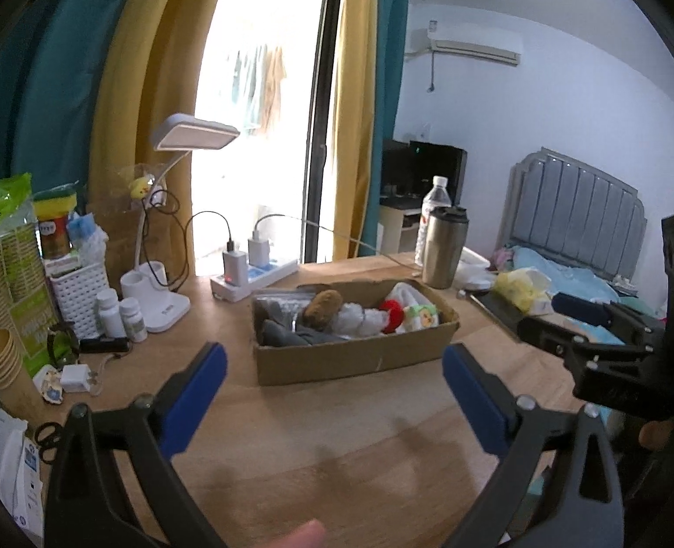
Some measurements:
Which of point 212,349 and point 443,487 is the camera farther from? point 443,487
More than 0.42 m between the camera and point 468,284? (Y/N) Y
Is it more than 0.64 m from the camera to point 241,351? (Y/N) N
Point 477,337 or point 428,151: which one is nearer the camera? point 477,337
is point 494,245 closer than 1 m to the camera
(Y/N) N
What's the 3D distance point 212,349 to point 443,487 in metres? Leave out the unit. 0.242
